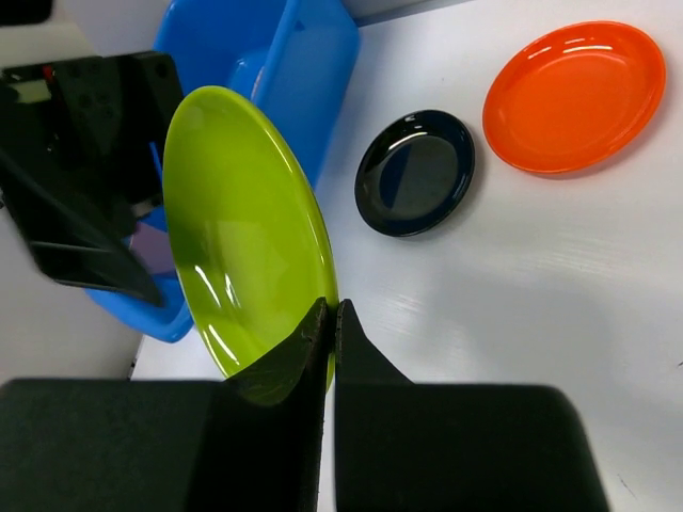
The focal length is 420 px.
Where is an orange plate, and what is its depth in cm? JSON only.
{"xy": [572, 98], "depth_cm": 38.5}
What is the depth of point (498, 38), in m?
0.46
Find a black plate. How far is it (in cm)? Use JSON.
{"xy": [416, 170], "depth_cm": 47.1}
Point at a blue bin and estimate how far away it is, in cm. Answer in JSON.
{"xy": [285, 53], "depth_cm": 46.6}
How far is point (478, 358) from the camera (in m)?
0.38
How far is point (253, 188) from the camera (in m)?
0.20
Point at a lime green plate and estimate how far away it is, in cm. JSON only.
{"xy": [250, 242], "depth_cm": 21.3}
